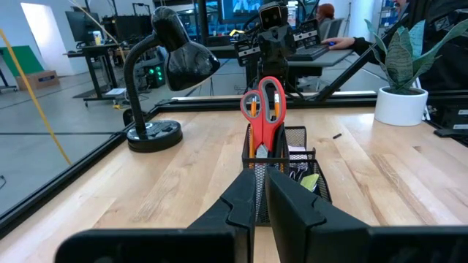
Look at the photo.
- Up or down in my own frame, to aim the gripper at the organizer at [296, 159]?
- down
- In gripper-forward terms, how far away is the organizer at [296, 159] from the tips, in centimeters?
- 23 cm
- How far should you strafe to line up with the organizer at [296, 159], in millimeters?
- right by 81 mm
